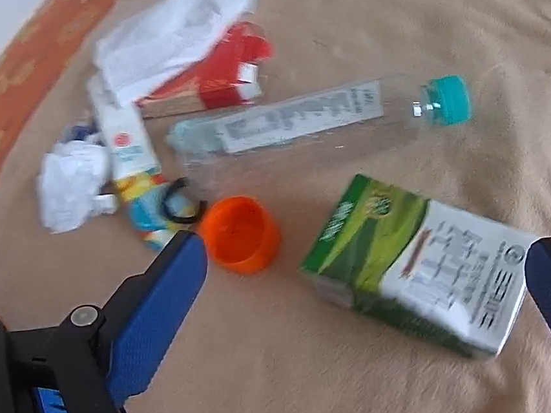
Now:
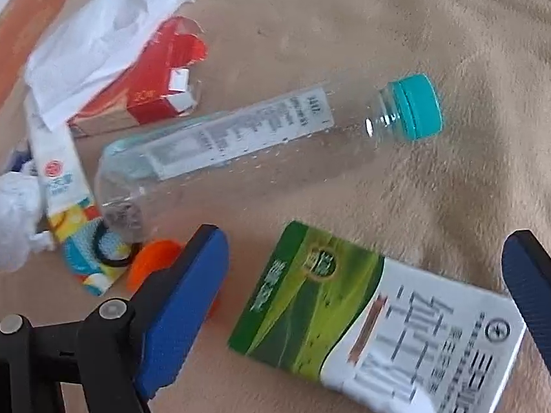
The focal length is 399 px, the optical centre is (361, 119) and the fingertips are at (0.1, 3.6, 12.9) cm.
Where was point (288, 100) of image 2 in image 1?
[347, 90]
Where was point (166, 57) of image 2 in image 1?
[235, 53]
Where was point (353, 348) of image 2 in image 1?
[405, 267]
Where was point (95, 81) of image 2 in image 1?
[168, 68]
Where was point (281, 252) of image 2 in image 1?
[349, 196]
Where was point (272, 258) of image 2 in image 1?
[341, 201]
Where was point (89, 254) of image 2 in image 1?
[155, 212]
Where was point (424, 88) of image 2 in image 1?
[457, 85]
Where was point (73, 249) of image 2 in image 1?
[139, 209]
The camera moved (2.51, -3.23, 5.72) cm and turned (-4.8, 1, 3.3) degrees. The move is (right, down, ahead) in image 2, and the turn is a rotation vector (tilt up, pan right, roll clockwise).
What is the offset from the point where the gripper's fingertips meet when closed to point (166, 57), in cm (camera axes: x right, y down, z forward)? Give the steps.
In image 1: (235, 53)
Lens distortion: too large to triangulate
Depth ≈ 26.8 cm
Right of the camera ≈ -14.5 cm
Down from the camera ≈ -4.6 cm
From the fingertips = (right, down, depth) − fingertips = (-14.5, -4.6, 26.8) − (0.1, 3.6, 12.9) = (-14.6, -8.2, 13.9) cm
If I closed now, would that point be between the fingertips? no
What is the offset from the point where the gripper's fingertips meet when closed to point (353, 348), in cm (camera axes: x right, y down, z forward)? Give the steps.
In image 1: (405, 267)
Lens distortion: too large to triangulate
Depth ≈ 13.5 cm
Right of the camera ≈ -0.3 cm
Down from the camera ≈ 8.8 cm
From the fingertips = (right, down, depth) − fingertips = (-0.3, 8.8, 13.5) − (0.1, 3.6, 12.9) = (-0.4, 5.2, 0.6) cm
If I closed now, would that point be between the fingertips? no
